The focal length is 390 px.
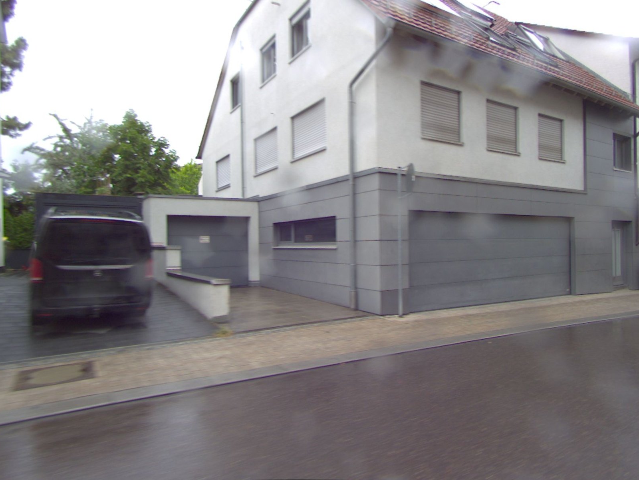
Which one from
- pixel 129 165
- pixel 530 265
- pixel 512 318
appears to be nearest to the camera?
pixel 512 318

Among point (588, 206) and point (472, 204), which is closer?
point (472, 204)

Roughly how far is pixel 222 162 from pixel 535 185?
11.5 m

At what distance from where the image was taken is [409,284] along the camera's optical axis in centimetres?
876

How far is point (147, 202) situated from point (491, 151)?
380 inches

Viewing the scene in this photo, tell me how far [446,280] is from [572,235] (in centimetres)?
580

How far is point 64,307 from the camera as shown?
595 centimetres

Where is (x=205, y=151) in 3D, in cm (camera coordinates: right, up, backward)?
(-531, 394, -1800)

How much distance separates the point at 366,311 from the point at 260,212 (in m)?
5.83

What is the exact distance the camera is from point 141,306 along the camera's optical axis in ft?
22.0

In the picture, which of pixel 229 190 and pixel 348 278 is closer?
pixel 348 278

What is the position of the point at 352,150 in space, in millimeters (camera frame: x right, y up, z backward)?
(720, 1909, -8820)

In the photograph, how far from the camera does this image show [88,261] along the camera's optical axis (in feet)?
20.3

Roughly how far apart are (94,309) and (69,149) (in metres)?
14.7

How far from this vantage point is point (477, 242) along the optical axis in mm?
10180

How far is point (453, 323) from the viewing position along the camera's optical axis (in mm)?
7606

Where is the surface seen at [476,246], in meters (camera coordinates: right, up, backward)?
(3.98, -0.17, -10.19)

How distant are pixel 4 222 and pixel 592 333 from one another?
69.5 ft

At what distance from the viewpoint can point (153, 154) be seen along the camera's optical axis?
58.1 ft

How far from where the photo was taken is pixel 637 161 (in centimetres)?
1555

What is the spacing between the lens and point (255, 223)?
13.2 metres

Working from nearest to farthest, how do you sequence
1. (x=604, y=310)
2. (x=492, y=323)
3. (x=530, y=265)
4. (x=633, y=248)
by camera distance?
(x=492, y=323), (x=604, y=310), (x=530, y=265), (x=633, y=248)

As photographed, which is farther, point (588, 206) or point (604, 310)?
point (588, 206)
